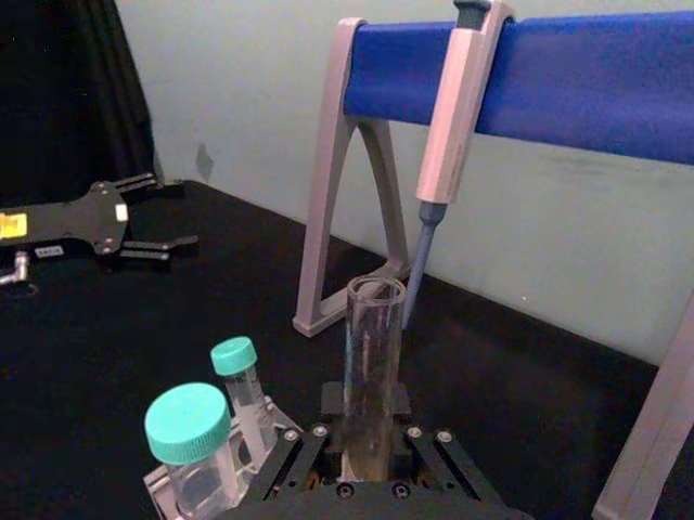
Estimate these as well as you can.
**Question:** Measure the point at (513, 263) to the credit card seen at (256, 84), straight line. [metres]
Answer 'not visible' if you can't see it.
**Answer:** not visible

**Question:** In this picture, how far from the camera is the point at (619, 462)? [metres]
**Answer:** 0.24 meters

